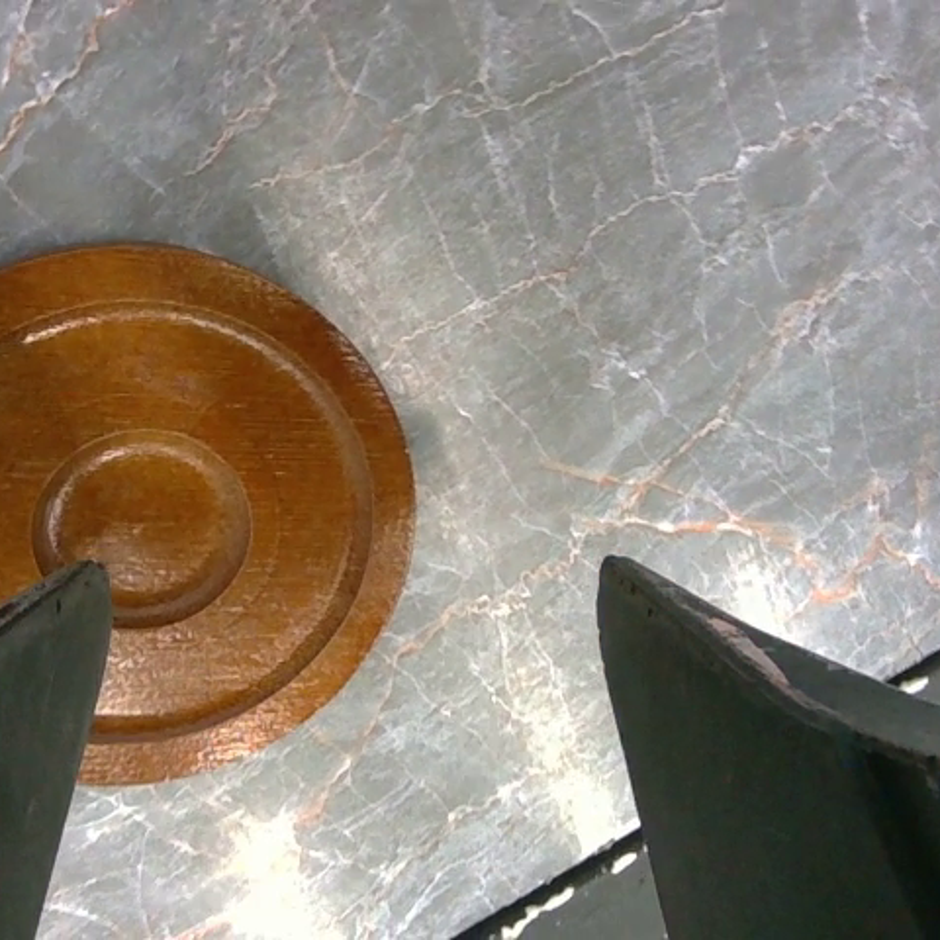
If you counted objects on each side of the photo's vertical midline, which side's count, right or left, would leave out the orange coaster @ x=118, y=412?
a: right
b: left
a

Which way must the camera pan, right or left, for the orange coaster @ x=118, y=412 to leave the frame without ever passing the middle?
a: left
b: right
b

